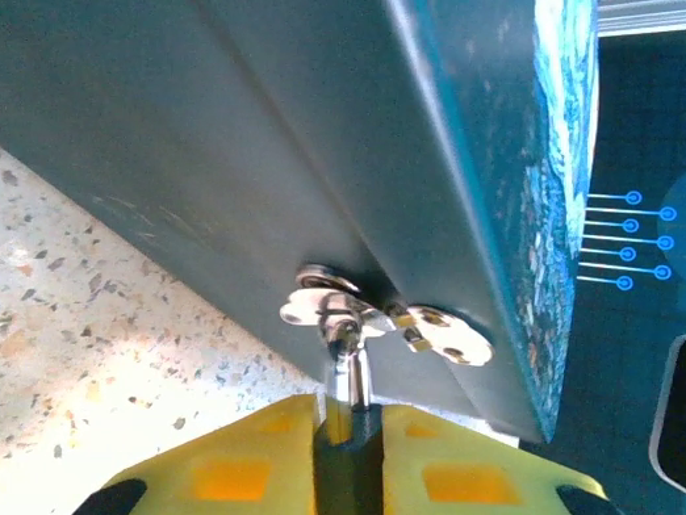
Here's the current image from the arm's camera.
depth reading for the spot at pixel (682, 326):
59 centimeters
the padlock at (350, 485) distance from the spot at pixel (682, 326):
65 centimeters
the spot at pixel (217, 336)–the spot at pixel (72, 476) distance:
4 centimeters
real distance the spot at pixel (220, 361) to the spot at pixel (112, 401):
3 centimeters
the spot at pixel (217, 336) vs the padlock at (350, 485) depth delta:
6 centimeters
